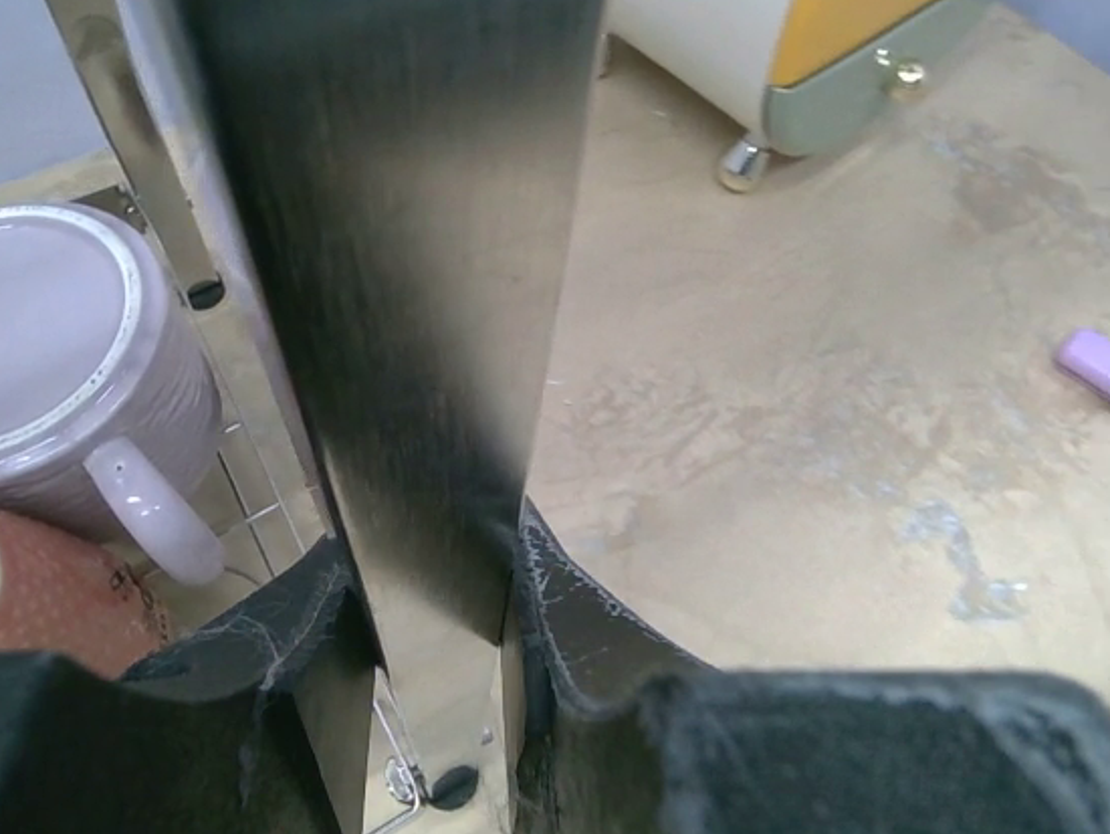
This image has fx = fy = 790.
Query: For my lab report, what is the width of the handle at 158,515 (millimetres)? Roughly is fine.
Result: 17
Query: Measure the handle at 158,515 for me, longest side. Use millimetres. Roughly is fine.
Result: 51
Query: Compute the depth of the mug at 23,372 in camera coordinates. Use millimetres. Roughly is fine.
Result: 223
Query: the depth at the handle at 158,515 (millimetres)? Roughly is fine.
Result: 220
